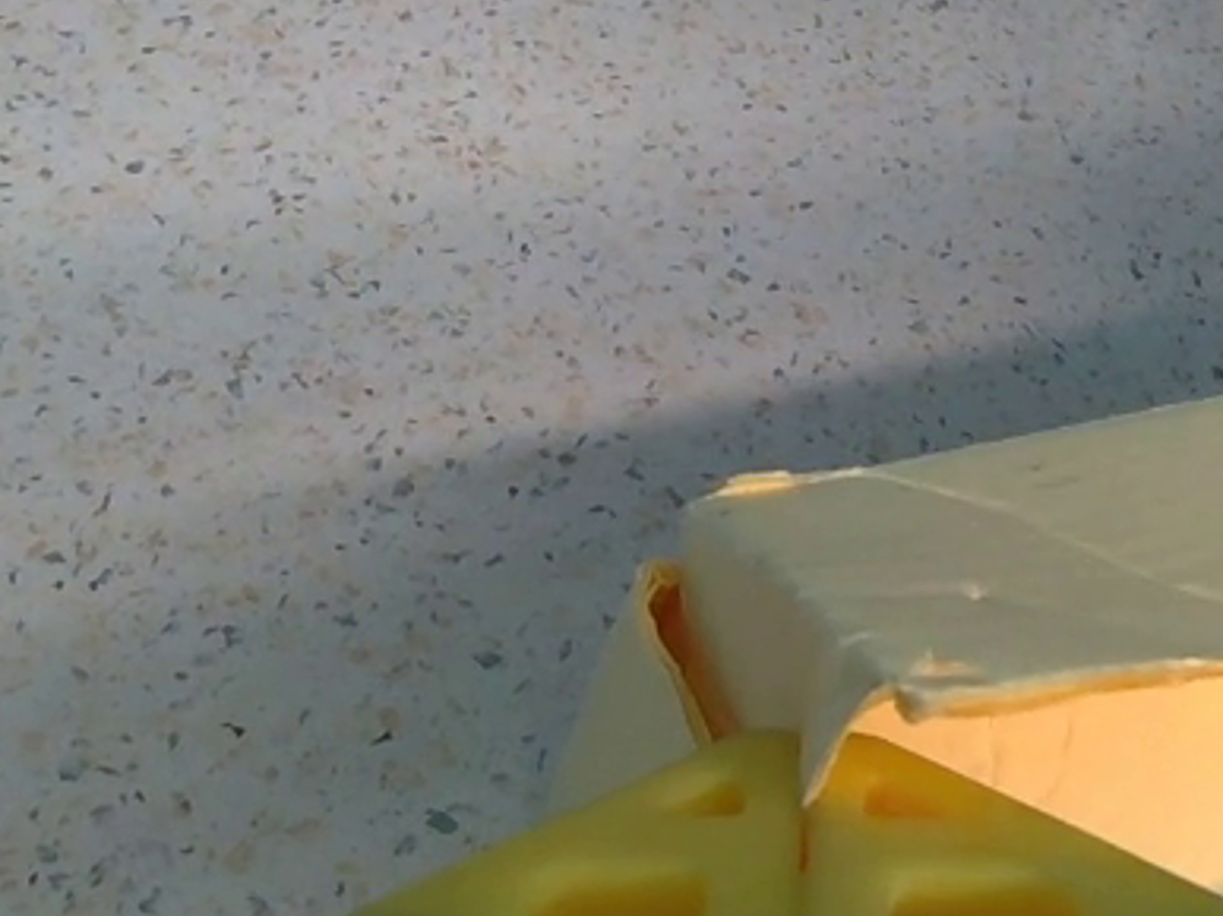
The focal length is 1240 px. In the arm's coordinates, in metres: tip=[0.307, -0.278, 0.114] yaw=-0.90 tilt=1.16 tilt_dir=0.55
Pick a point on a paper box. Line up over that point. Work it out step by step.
Paper box: pixel (1218, 633)
Spot straight below the gripper: (803, 807)
Offset right in the picture ≈ 0.033 m
Offset up in the picture ≈ 0.014 m
Picture right, in the arm's axes = (cos(yaw), sin(yaw)) = (cos(-0.90), sin(-0.90)) = (0.622, -0.783)
Picture up, in the arm's axes = (-sin(yaw), cos(yaw)) = (0.783, 0.622)
Move = offset right · picture right + offset up · picture up = 0.033 · (0.622, -0.783) + 0.014 · (0.783, 0.622) = (0.031, -0.017) m
Target = tip + move = (0.307, -0.278) + (0.031, -0.017) = (0.338, -0.295) m
Length of the move = √(0.031² + (-0.017)²) = 0.035 m
Already lined up (within 0.02 m)? 0.035 ≥ 0.02, so no
